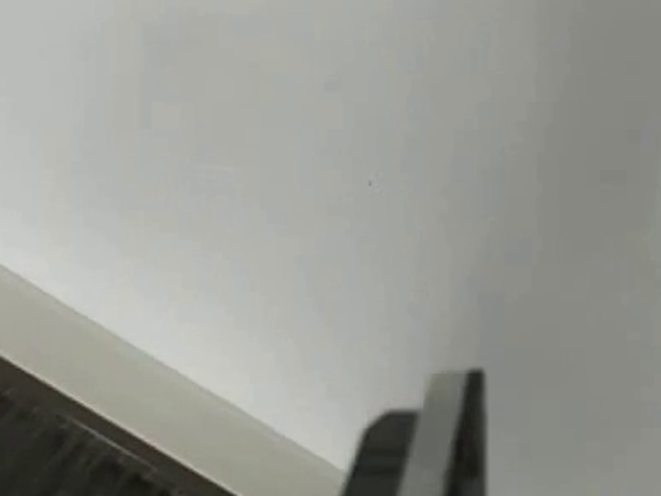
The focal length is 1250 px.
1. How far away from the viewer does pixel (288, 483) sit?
approx. 53.3cm
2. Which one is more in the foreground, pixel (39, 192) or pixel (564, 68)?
pixel (564, 68)
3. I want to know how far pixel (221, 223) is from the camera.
approx. 51.0cm
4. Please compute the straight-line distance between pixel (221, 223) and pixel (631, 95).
approx. 17.0cm
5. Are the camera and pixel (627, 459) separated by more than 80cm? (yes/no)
no
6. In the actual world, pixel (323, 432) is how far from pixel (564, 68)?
approx. 19.4cm
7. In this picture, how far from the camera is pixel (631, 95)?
approx. 43.9cm
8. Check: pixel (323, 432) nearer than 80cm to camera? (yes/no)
yes
